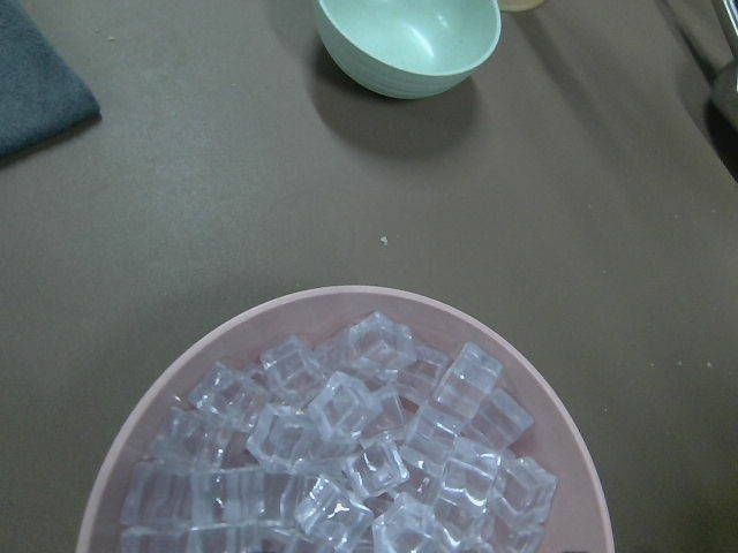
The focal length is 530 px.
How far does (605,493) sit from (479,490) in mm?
139

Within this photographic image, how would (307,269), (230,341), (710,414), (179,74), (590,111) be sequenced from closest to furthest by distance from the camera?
(230,341) → (307,269) → (179,74) → (710,414) → (590,111)

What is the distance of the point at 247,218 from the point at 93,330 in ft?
0.348

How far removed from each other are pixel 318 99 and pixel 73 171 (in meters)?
0.164

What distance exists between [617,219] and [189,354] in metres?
0.346

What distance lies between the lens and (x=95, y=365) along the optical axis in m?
0.276

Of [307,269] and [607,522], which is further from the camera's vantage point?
[307,269]

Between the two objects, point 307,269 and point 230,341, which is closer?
point 230,341

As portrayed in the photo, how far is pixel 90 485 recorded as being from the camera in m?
0.256

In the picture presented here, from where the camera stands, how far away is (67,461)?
25.7cm

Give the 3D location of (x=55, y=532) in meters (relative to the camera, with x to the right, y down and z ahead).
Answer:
(-0.145, 0.120, 0.245)

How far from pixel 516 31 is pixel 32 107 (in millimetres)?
373

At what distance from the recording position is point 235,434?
0.219 meters

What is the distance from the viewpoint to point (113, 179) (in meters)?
0.314

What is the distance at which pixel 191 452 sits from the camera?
0.676 feet

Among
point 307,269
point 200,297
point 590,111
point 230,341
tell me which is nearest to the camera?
point 230,341

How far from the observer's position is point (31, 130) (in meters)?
0.299

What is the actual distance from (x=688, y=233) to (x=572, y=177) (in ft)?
0.360

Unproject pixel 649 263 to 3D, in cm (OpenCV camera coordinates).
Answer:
(21.4, -0.9, 40.8)

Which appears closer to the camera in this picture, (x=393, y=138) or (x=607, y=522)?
(x=607, y=522)

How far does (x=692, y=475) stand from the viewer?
35.2 cm

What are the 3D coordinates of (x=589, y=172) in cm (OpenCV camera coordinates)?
(17.5, -8.2, 42.5)

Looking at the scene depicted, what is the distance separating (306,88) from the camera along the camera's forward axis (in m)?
0.376
